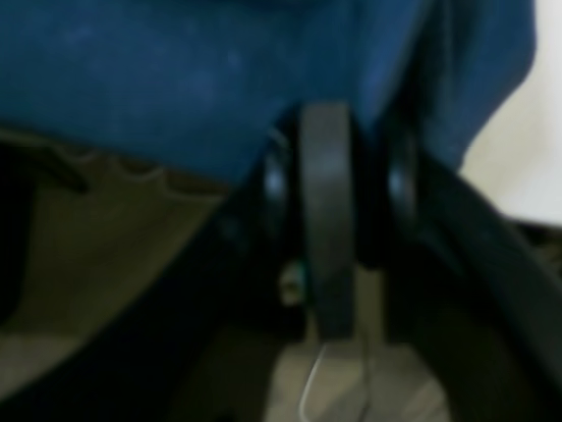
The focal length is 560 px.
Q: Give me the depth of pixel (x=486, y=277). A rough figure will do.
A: From the lens, pixel (x=486, y=277) is about 7cm away.
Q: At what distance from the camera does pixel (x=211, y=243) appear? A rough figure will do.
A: Looking through the camera, pixel (x=211, y=243) is about 8cm away.
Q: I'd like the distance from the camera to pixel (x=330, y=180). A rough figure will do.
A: Pixel (x=330, y=180) is at a depth of 9cm.
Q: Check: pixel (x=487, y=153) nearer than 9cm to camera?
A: No.
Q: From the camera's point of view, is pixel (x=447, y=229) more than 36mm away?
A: Yes.
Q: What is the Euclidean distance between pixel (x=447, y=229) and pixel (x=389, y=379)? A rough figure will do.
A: From pixel (x=447, y=229) to pixel (x=389, y=379) it is 109cm.
